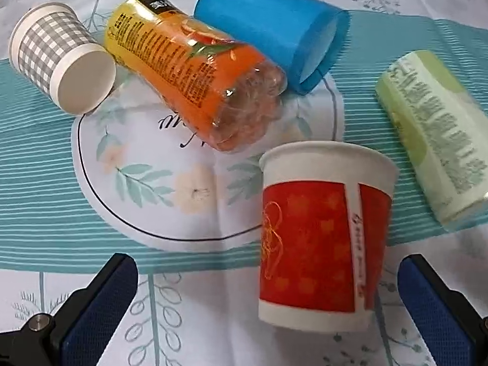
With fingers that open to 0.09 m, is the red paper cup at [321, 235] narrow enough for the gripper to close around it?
yes
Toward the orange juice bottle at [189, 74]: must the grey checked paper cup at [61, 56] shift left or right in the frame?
right
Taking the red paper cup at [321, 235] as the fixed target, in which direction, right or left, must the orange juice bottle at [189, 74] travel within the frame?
right
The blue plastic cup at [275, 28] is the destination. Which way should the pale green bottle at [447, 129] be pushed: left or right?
left
